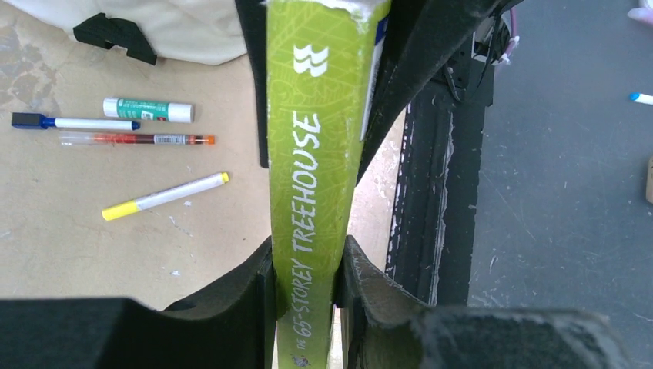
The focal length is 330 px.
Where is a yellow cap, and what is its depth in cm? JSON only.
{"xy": [116, 211], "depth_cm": 31.9}
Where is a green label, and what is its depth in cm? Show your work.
Pixel: (135, 109)
Edge pixels: (117, 108), (167, 111)
Apparent span = √((167 − 117)² + (111 − 108)²) = 50 px
True span ≈ 4.7 cm
Distance from the camera = focal length × true span ÷ apparent span = 330 × 4.7 ÷ 50 = 31.0 cm
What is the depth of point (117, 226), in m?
0.33
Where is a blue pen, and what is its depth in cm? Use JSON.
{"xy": [25, 121], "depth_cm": 30.8}
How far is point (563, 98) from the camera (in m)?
0.50
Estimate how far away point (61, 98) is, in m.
0.33
